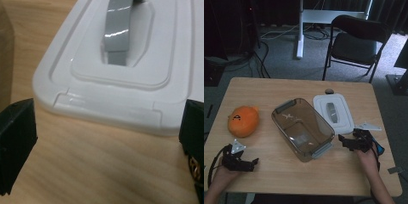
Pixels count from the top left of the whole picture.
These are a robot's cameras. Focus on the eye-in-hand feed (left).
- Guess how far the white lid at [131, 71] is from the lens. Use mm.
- 183 mm
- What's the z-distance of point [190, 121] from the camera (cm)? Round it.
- 9 cm
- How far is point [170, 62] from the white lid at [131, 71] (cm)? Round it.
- 4 cm
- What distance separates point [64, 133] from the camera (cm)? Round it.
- 16 cm
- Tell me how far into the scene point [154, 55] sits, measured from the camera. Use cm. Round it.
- 19 cm
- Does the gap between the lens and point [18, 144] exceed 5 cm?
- Yes
